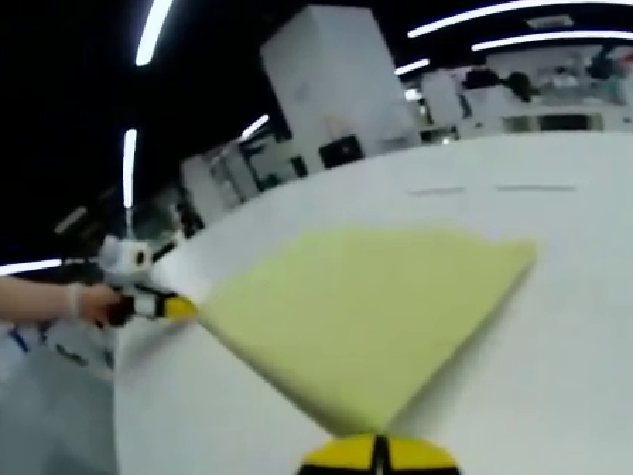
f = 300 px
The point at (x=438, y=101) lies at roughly 2.18 meters from the camera.
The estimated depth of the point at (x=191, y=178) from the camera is 5.92 meters.
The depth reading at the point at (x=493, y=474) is 0.08 meters.
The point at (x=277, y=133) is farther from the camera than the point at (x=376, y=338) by 3.48 meters.
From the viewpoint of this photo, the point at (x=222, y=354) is 0.27 meters away.
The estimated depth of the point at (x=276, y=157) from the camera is 5.80 meters.
